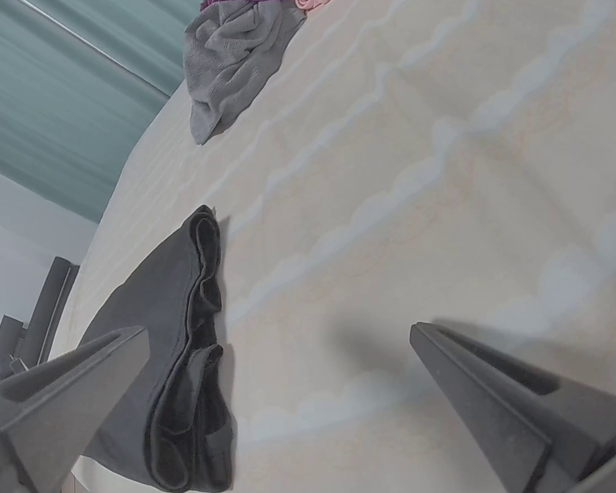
> Between pixel (262, 28) and pixel (360, 133), what's closest to the camera?
pixel (360, 133)
> Camera-wise, pixel (40, 136) or pixel (131, 344), which is closer?
pixel (131, 344)
> Now find how far pixel (204, 215) is from pixel (73, 297). (in centimeters)
94.1 centimetres
> which is nearer, pixel (73, 297) or pixel (204, 215)
pixel (204, 215)
